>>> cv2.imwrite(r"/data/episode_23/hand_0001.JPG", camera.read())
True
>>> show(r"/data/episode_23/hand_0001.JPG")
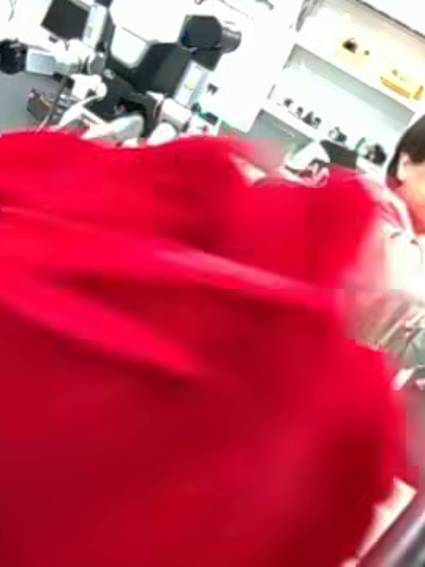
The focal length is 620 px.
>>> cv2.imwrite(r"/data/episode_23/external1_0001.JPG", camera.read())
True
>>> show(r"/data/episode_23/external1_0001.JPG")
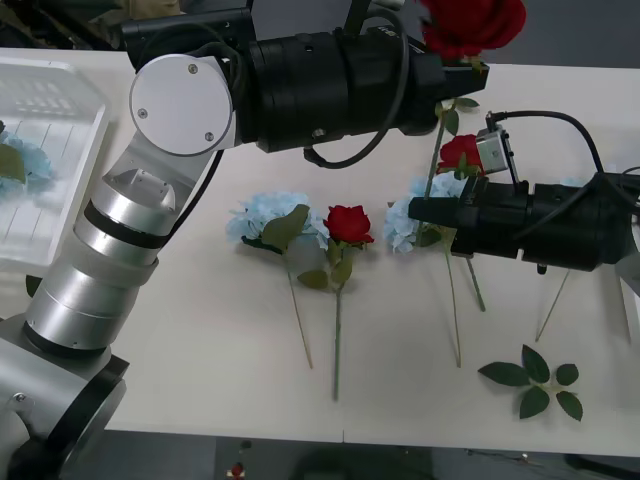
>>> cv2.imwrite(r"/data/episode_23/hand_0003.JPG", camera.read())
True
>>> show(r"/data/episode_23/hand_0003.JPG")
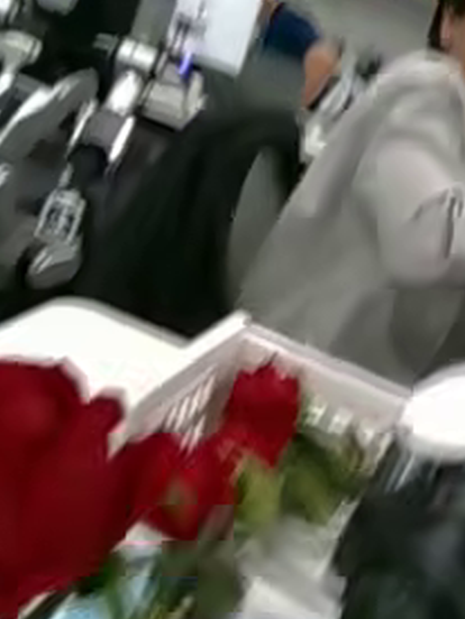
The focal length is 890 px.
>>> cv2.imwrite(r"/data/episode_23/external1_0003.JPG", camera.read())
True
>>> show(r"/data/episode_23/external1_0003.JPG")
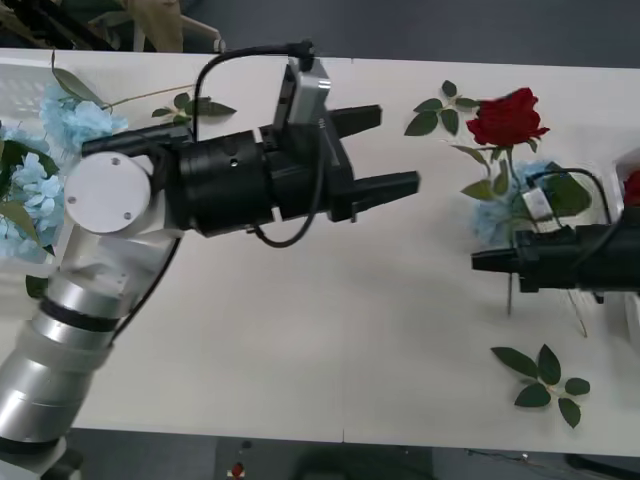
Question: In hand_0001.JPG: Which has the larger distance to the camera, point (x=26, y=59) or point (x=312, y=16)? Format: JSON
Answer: {"answer": "point (x=312, y=16)"}

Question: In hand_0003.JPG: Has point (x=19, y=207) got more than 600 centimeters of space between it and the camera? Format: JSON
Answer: {"answer": false}

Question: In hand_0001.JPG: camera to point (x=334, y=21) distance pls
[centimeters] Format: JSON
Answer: {"answer_cm": 542}

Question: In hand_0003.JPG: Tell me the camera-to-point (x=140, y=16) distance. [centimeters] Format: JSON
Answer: {"answer_cm": 212}

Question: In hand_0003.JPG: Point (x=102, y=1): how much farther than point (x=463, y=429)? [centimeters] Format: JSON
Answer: {"answer_cm": 167}

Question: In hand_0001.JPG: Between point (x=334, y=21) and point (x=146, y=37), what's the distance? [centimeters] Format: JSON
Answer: {"answer_cm": 393}

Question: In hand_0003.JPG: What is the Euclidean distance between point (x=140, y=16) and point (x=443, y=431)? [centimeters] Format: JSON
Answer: {"answer_cm": 188}

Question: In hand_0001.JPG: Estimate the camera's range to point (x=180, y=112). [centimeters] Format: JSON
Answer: {"answer_cm": 207}

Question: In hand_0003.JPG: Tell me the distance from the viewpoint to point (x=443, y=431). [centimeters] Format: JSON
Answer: {"answer_cm": 44}

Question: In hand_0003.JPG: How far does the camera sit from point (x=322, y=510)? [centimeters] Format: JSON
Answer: {"answer_cm": 72}

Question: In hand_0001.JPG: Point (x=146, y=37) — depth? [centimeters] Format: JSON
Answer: {"answer_cm": 199}

